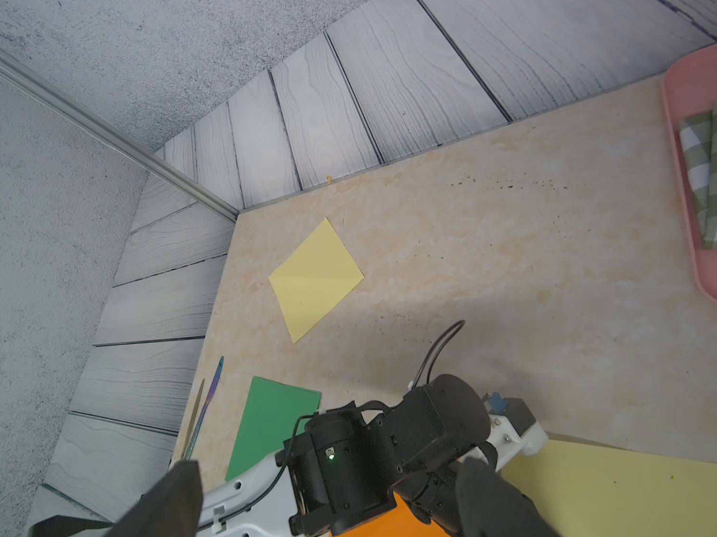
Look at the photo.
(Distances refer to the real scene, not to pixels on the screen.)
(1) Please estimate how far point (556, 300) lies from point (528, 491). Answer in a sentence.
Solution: The real-world distance between point (556, 300) and point (528, 491) is approximately 20.8 cm.
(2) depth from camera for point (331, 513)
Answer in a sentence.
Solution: The distance from the camera to point (331, 513) is 22.6 cm.
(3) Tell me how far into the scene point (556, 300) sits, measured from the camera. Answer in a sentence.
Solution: From the lens, point (556, 300) is about 41.8 cm away.
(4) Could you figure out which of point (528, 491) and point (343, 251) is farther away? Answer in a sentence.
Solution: Between point (528, 491) and point (343, 251), the one lying at greater depth is point (343, 251).
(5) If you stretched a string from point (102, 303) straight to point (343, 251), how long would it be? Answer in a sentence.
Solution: The estimated distance from point (343, 251) to point (102, 303) is 54.6 cm.
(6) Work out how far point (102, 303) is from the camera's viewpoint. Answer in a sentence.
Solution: The camera sees point (102, 303) at a depth of 65.8 cm.
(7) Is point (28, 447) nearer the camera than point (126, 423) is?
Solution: yep
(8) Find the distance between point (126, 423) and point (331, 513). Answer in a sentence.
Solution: In the real scene, point (126, 423) and point (331, 513) are separated by 69.7 cm, point to point.
